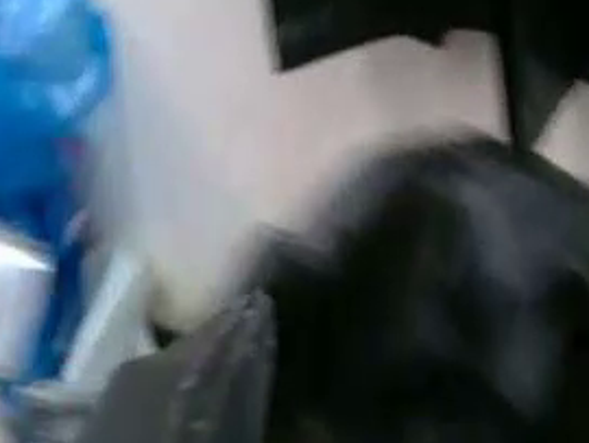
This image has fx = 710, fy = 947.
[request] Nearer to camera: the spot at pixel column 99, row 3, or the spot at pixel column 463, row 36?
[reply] The spot at pixel column 463, row 36
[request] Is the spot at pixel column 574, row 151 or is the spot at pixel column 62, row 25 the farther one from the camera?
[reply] The spot at pixel column 62, row 25
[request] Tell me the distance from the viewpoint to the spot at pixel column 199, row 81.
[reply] 0.710 m
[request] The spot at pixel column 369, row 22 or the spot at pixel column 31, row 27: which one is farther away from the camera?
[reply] The spot at pixel column 31, row 27
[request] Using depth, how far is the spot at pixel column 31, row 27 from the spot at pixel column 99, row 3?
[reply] 0.066 m
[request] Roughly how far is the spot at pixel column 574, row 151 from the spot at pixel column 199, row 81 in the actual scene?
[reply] 0.368 m
